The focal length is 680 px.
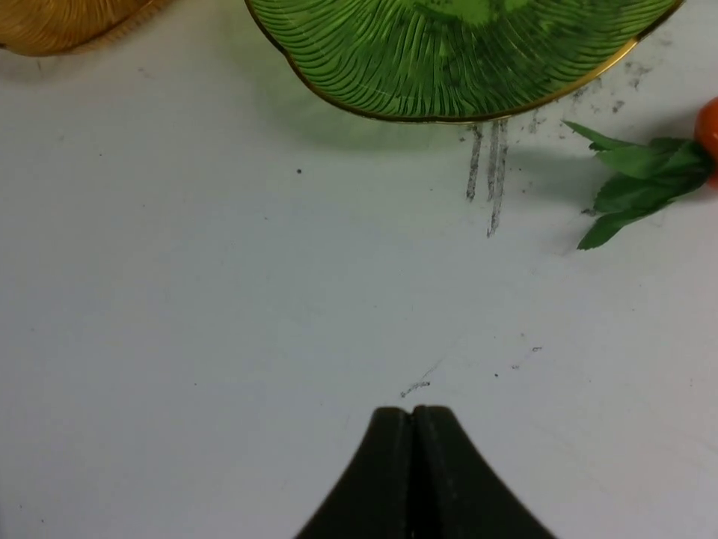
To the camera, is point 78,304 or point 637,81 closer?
point 637,81

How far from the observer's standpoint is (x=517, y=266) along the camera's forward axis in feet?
1.110

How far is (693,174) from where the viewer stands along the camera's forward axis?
0.285 m

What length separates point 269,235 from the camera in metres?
0.394

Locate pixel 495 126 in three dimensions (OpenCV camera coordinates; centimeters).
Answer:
(7.2, -7.5, 35.5)

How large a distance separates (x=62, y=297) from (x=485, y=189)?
0.278 meters

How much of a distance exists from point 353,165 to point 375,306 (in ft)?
0.266

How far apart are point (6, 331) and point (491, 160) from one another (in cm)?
33.3

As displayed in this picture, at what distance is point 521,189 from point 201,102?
0.674 feet

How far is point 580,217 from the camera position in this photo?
0.332 m

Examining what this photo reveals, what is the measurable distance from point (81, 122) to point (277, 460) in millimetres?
258

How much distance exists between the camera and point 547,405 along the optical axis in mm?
322

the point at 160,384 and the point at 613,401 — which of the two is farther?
the point at 160,384

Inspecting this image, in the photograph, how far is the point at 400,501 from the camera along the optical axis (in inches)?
3.33

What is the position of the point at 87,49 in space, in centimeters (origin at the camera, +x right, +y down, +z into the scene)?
(-17.9, -14.6, 46.3)

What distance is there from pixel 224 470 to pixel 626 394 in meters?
0.218

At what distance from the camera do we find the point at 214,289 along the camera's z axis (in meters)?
0.402

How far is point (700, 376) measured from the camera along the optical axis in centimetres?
30.0

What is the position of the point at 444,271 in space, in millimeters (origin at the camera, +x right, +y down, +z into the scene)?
(45, 1, 352)

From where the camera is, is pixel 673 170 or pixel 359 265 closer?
pixel 673 170

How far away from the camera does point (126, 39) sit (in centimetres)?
45.3
